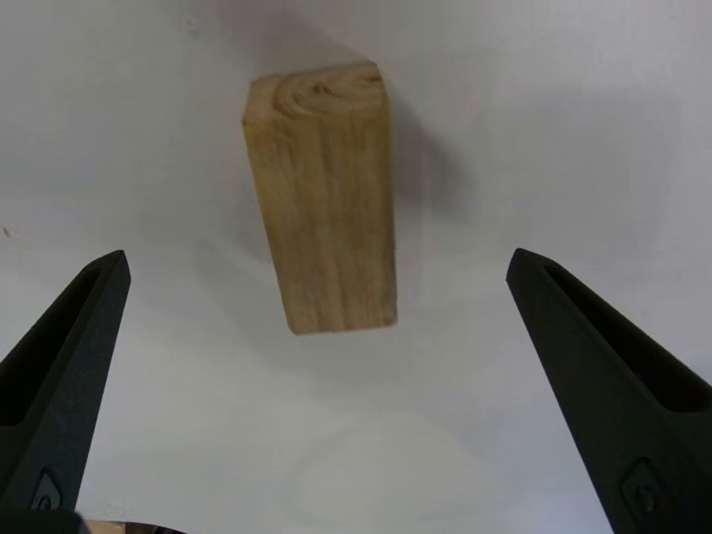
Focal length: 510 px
The arched block located at (322, 203) lies at roughly 109 millimetres from the camera.
In the real world, the longest dimension of the arched block located at (322, 203) is about 64 millimetres.
The width across the arched block located at (322, 203) works out to 29 millimetres.
